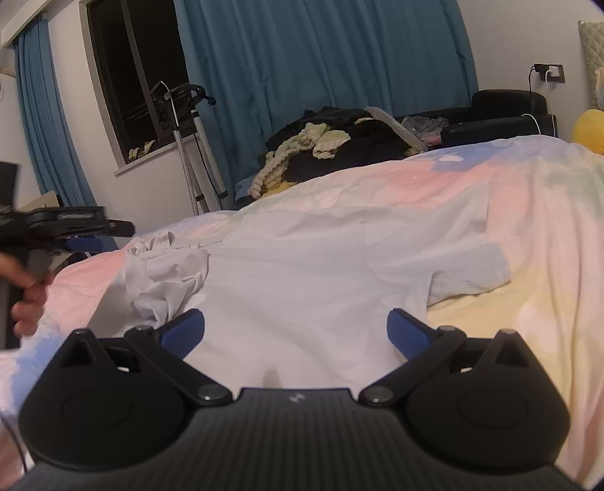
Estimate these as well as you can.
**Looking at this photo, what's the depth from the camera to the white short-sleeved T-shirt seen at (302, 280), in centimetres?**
33.3 cm

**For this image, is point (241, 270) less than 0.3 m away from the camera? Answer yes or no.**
no

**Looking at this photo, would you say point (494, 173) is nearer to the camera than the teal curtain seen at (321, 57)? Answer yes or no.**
yes

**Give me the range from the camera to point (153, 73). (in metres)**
1.368 m

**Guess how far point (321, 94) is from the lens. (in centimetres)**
139.6 cm

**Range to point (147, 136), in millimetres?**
1578 mm

